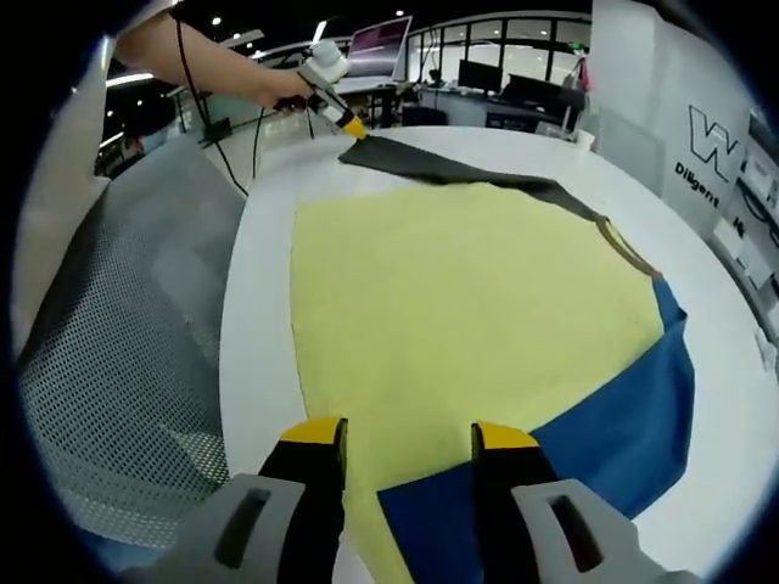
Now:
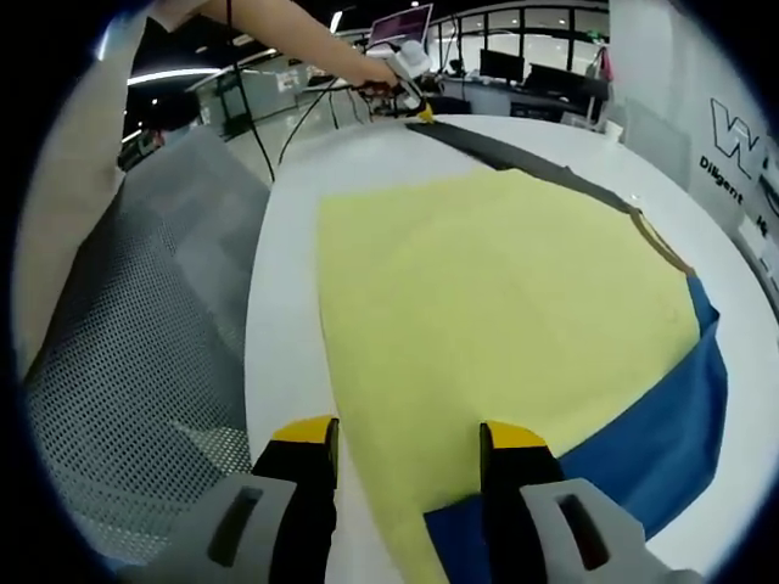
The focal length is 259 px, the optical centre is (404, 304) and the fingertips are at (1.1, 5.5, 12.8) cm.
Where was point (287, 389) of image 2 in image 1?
[262, 392]
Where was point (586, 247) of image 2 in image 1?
[548, 253]
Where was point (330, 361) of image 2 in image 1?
[301, 365]
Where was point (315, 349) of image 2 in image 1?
[287, 353]
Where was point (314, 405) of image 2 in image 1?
[287, 408]
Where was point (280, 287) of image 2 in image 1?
[254, 293]
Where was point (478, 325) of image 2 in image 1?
[440, 325]
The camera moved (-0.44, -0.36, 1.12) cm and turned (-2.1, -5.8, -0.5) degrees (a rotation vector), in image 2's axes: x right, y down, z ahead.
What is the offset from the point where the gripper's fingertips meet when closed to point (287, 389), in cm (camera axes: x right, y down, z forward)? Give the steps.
In image 1: (262, 392)
Lens distortion: too large to triangulate
Depth by eye ~ 14.4 cm
Right of the camera ~ -7.3 cm
Down from the camera ~ 5.3 cm
From the fingertips = (right, down, depth) - fingertips = (-7.3, 5.3, 14.4) - (1.1, 5.5, 12.8) = (-8.4, -0.2, 1.6) cm
Between the fingers? no
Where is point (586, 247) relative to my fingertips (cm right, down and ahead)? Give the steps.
In image 1: (548, 253)
Lens distortion: too large to triangulate
Depth by eye ~ 20.2 cm
Right of the camera ~ 17.6 cm
Down from the camera ~ -5.5 cm
From the fingertips = (right, down, depth) - fingertips = (17.6, -5.5, 20.2) - (1.1, 5.5, 12.8) = (16.5, -11.0, 7.4) cm
Between the fingers? no
